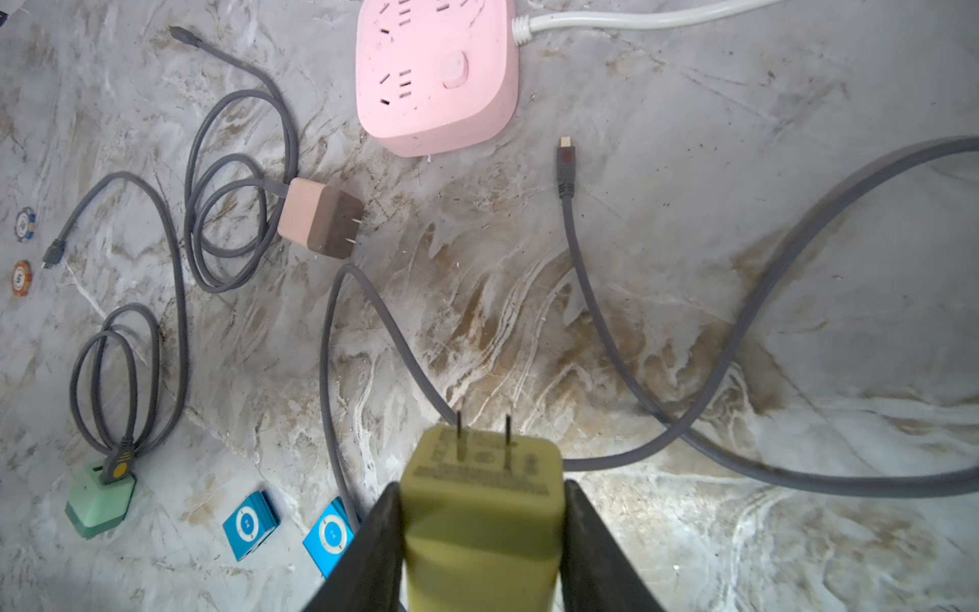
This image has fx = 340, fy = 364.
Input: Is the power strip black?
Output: No, the power strip is pink.
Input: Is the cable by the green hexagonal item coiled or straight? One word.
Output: Coiled
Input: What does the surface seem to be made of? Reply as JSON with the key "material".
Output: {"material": "marble or marble-look stone"}
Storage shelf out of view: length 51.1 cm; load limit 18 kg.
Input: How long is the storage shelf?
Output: 51.1 cm
Input: How wide do my fingers need to spread to hold the pink-brown charger located at column 317, row 216?
Output: about 4.7 cm
